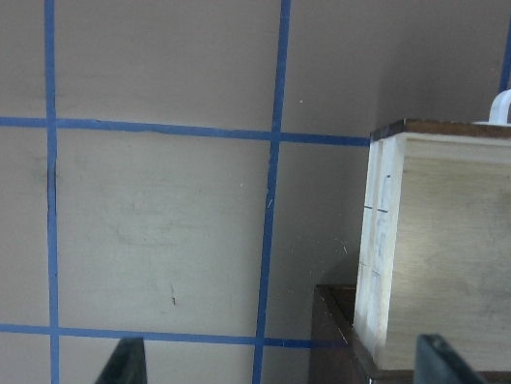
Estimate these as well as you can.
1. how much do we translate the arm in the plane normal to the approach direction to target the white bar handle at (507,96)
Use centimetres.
Right 18.0 centimetres, up 10.0 centimetres
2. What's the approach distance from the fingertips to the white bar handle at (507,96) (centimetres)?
21.0 centimetres
